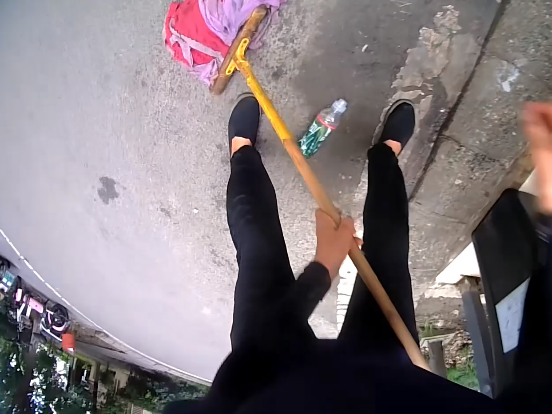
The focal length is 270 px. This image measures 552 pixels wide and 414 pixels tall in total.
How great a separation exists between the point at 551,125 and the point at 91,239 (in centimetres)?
234.7

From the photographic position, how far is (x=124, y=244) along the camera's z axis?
1.674 metres

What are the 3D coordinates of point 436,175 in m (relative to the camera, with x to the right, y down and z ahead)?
(0.579, -0.130, 0.875)

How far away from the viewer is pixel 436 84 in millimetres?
692

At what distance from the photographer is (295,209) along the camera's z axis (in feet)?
3.841

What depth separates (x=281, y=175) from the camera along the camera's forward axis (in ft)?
3.452

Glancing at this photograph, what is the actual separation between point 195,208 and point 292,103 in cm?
69.0

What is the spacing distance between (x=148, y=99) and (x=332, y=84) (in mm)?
671

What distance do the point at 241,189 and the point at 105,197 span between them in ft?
3.515

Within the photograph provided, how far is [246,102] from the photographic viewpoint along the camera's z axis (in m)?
0.854

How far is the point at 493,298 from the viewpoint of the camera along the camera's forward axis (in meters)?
0.728

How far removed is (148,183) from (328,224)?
3.368ft

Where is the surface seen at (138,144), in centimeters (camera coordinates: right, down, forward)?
(-60.2, -27.1, 104.4)

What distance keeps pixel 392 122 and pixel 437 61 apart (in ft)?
0.842

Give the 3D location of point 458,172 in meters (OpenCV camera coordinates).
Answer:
(0.643, -0.141, 0.815)

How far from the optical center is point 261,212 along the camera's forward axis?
26.95 inches

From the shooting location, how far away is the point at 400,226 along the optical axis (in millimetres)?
537

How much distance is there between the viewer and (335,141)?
3.016 ft
